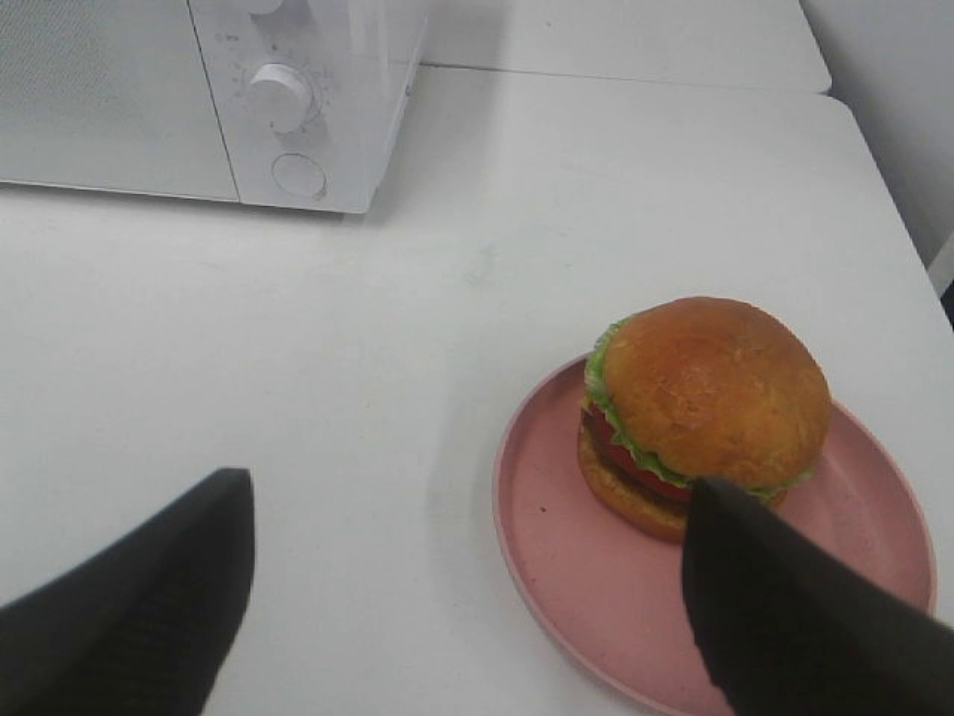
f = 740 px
Lining my fingers up with the burger at (704,406) takes a sideways move of 0.101 metres right.
The approach depth from the fingertips to the burger at (704,406) is about 0.184 metres.
